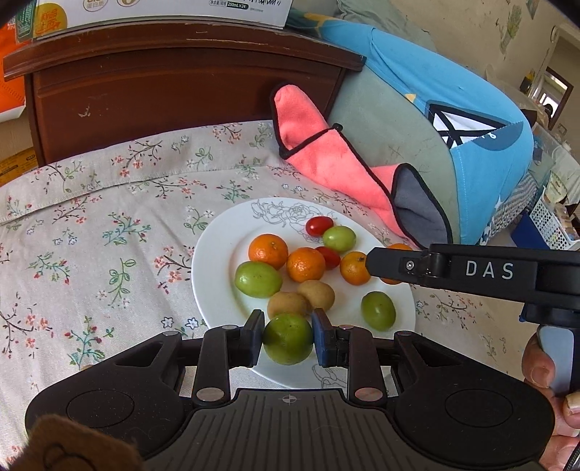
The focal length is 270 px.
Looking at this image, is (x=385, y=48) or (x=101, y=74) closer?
(x=101, y=74)

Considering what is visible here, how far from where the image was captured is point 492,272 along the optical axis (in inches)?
3.12

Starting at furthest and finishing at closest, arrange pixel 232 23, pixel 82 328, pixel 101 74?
pixel 232 23 → pixel 101 74 → pixel 82 328

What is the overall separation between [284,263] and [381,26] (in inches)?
28.53

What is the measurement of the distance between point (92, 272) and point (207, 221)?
0.124 m

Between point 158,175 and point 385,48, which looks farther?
point 385,48

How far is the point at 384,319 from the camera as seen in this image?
8.30 inches

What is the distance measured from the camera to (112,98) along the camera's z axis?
221mm

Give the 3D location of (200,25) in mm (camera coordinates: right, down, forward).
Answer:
(-97, -241, 203)

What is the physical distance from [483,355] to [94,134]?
532 mm

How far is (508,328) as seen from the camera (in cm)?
28.8

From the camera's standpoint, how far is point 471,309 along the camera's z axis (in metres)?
0.290

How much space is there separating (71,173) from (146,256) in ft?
0.482

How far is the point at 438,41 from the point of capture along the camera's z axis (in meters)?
0.759

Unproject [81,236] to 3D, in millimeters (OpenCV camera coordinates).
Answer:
(-202, -14, 204)

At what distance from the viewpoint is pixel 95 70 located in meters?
0.182

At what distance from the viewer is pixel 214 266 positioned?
21.5cm
